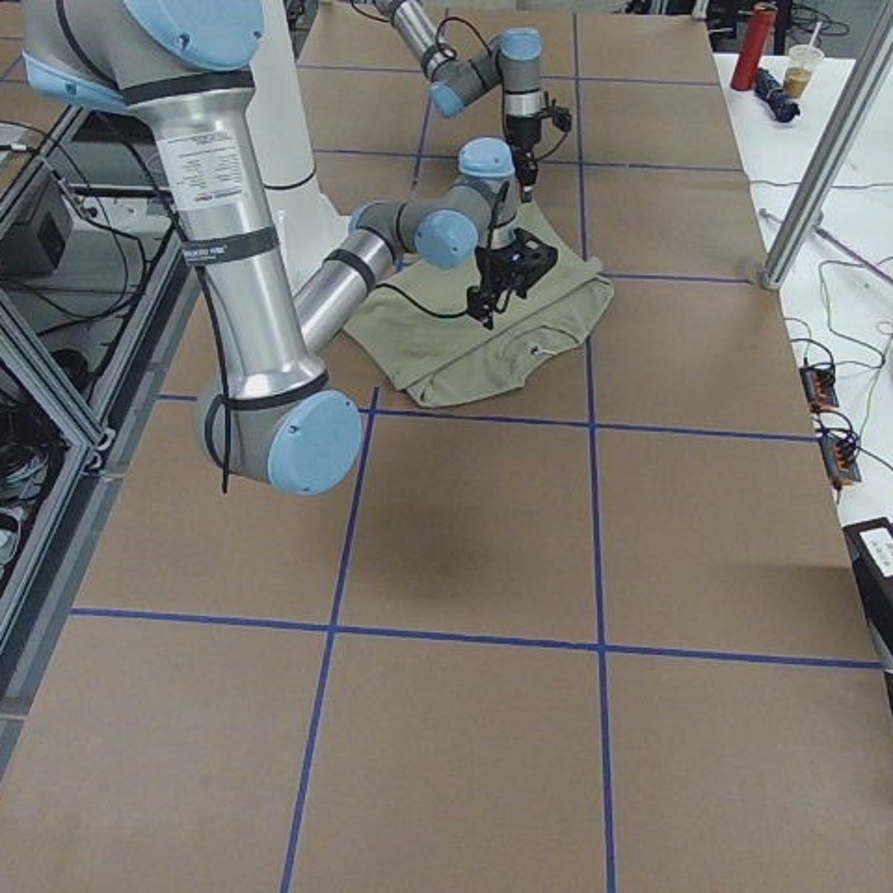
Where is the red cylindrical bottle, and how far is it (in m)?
(758, 32), 1.952 m
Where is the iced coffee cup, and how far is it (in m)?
(802, 62), 2.019 m
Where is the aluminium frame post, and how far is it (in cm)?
(890, 28), 101.6 cm
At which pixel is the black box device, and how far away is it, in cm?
(39, 239), 243.0 cm
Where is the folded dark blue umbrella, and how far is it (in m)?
(767, 88), 2.025 m
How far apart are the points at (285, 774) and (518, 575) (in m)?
0.42
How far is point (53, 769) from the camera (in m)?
0.91
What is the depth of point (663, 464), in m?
1.19
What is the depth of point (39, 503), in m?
1.95
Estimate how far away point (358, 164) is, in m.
1.69
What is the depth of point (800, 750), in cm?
92.3
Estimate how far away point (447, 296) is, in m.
1.41
